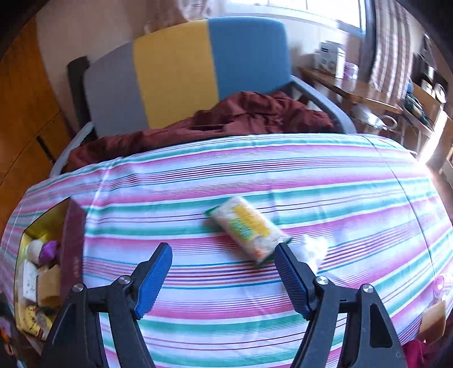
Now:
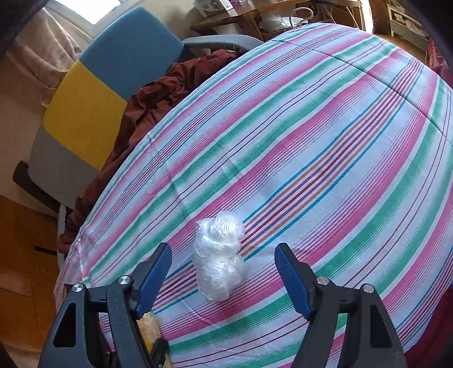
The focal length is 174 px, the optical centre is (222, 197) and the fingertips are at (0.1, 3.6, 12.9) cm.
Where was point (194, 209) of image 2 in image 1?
[286, 223]
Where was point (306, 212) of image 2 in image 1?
[353, 262]
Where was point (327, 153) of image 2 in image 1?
[372, 237]
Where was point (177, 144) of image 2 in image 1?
[282, 166]
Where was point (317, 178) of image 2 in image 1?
[363, 248]
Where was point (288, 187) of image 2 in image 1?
[349, 244]
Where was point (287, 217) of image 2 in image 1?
[343, 260]
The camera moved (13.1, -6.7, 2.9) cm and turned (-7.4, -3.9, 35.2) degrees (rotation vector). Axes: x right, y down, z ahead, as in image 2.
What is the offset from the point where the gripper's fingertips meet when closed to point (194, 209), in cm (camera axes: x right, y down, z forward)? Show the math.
In image 1: (286, 223)
Lens distortion: small
Without the rotation = (286, 223) rotated by (7.4, 3.9, -35.2) degrees = (296, 156)
Parallax in x = 296 - 194 = 102 px
Pixels from centre = 296 - 222 = 74 px
Depth = (focal length * move right - pixels from centre * move ahead) / parallax = (174 * 13.1 - 74 * 2.9) / 102 = (2279.4 - 214.6) / 102 = 2064.8 / 102 = 20.2 cm
Right of the camera = (x - centre x) * depth / focal length = (194 - 222) * 20.2 / 174 = -3.3 cm
Down from the camera = (y - centre y) * depth / focal length = (209 - 197) * 20.2 / 174 = 1.4 cm
From the fingertips = (right, down, depth) - fingertips = (-3.3, 1.4, 20.2) - (0.1, 3.6, 12.9) = (-3.4, -2.2, 7.3) cm
Would the fingertips close on that exact spot? no
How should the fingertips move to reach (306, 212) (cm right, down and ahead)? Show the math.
In image 1: (353, 262)
Lens distortion: too large to triangulate
Estimated depth: about 13.6 cm
Right of the camera: about 7.1 cm
Down from the camera: about 1.3 cm
From the fingertips = (right, down, depth) - fingertips = (7.1, 1.3, 13.6) - (0.1, 3.6, 12.9) = (7.0, -2.3, 0.7) cm
Would the fingertips close on that exact spot? no
